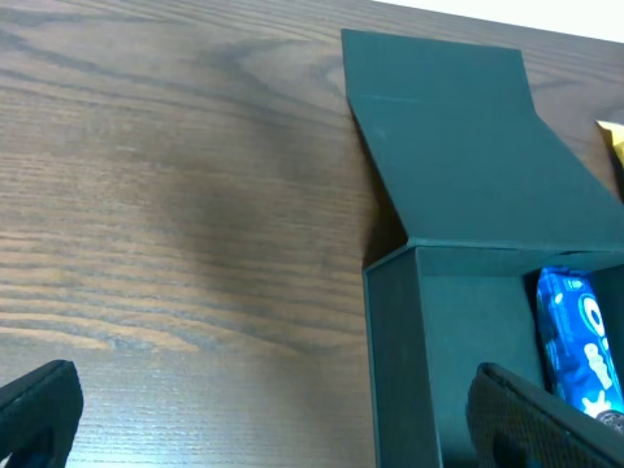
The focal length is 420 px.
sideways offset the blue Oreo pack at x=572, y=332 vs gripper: Should be 22.7 cm to the right.
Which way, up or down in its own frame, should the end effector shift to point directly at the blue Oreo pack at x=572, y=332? It's down.
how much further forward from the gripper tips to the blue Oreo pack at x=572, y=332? That'd be 18.0 cm.
